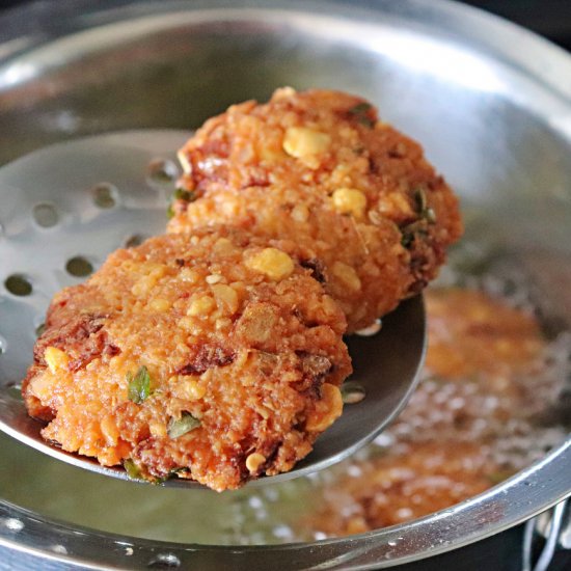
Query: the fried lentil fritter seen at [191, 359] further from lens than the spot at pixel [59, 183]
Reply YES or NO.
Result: NO
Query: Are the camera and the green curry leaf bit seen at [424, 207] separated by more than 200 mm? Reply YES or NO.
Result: YES
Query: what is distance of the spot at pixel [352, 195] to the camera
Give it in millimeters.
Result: Looks like 261 mm.
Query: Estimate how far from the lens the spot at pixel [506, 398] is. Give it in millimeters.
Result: 335 mm.
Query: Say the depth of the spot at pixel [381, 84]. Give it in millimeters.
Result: 350 mm or so.
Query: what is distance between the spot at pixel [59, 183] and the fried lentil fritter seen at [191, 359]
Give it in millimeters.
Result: Looks like 92 mm.
